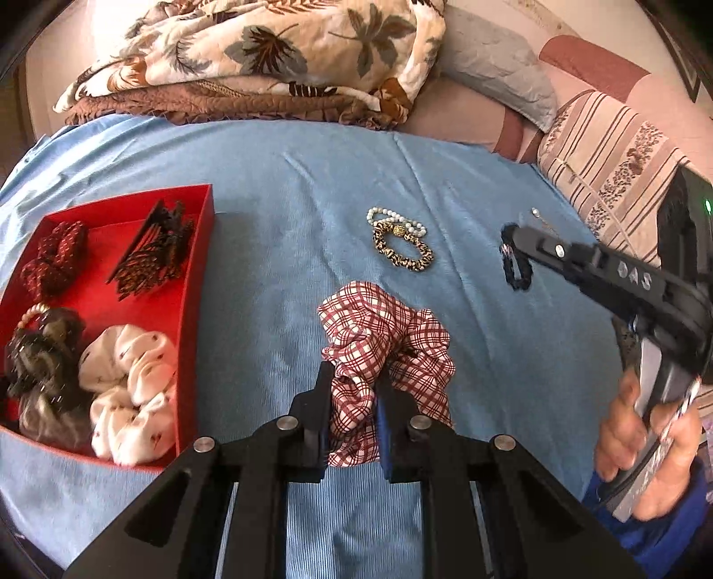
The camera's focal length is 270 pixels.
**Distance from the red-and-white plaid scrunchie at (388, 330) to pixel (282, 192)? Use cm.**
22.7 centimetres

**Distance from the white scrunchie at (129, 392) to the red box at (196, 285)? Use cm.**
9.1 centimetres

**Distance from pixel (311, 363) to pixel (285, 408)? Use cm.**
3.6 centimetres

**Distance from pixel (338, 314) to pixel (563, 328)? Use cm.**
28.8 centimetres

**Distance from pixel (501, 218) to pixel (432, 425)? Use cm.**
37.4 centimetres

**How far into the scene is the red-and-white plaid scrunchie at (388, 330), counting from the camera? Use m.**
0.116 metres

